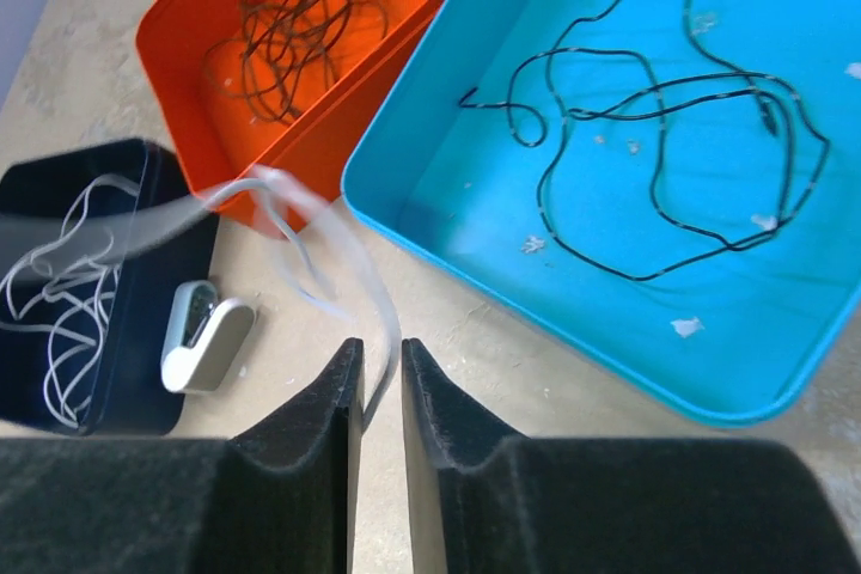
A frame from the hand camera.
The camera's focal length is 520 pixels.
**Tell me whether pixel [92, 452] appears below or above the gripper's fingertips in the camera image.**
Pixel [92, 452] appears below the gripper's fingertips in the camera image.

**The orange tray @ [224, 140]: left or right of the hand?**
Left, judging by the image.

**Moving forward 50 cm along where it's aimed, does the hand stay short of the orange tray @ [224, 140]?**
No.

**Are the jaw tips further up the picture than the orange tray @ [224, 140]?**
No.

